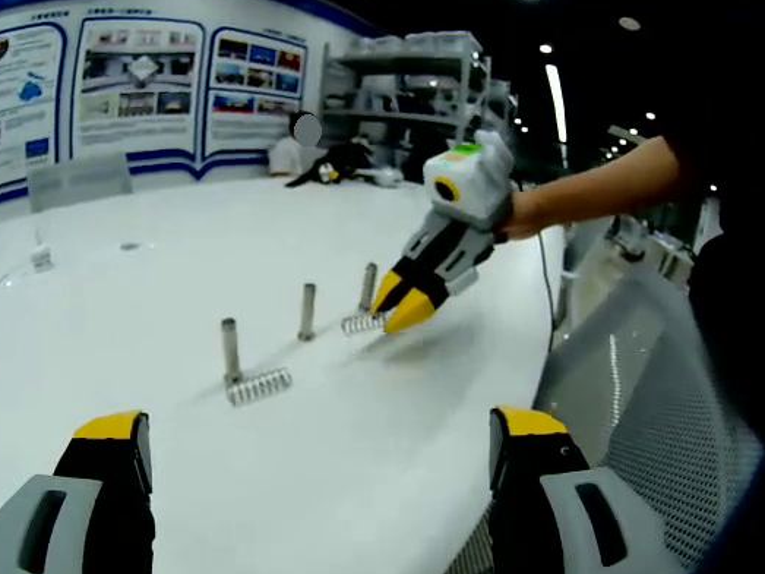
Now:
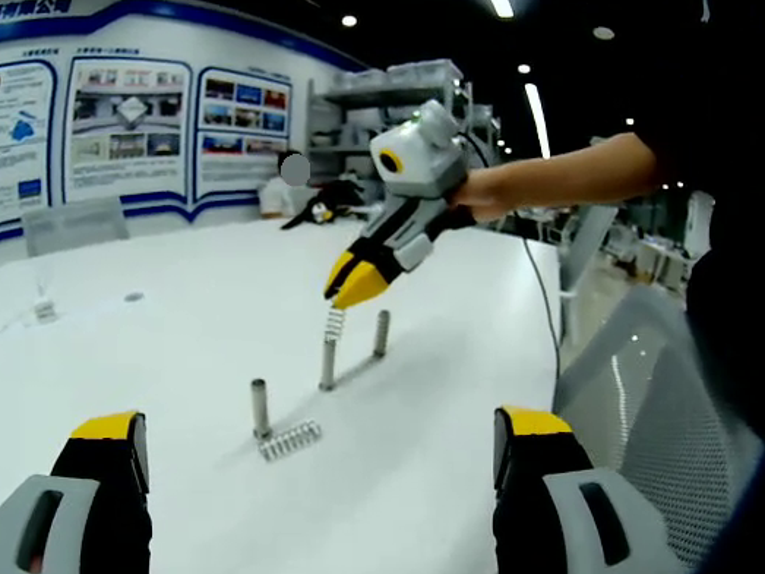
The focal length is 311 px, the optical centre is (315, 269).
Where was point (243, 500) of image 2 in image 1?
[206, 444]
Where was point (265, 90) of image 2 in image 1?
[279, 51]
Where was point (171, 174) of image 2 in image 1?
[180, 132]
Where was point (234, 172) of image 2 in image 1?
[245, 131]
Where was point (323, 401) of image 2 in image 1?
[301, 351]
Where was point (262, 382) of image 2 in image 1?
[232, 322]
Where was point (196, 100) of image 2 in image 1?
[209, 59]
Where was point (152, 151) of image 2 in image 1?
[162, 109]
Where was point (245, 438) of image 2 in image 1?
[214, 381]
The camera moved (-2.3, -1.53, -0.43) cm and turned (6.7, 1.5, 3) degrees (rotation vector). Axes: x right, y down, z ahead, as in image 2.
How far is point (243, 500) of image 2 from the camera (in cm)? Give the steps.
Match in image 1: (206, 444)
Lens distortion: too large to triangulate
Depth by eye ≈ 16.8 cm
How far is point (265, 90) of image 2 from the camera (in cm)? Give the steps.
Match in image 1: (279, 51)
Lens distortion: too large to triangulate
Depth by eye ≈ 241.5 cm
